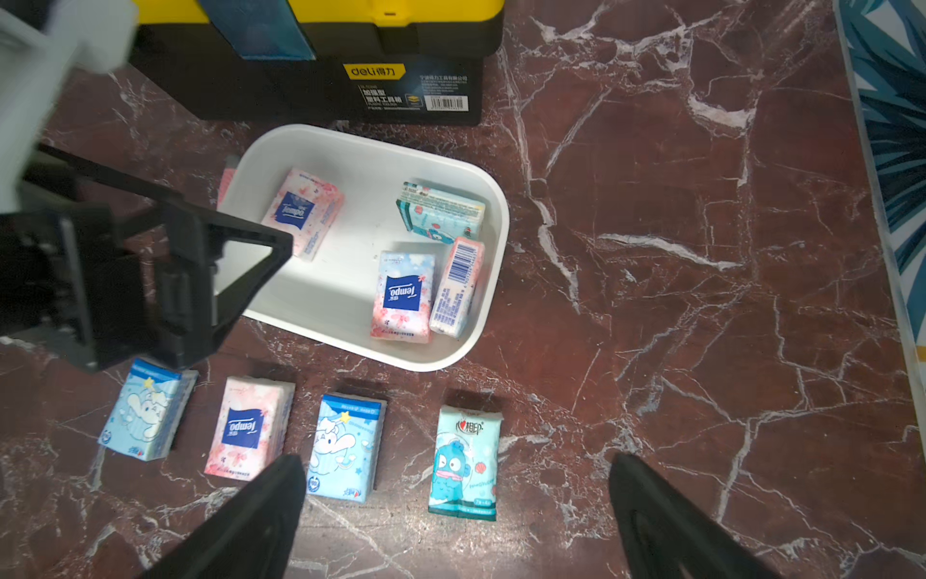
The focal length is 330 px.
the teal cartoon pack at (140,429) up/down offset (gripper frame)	down by 0.15 m
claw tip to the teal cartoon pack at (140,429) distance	0.34 m
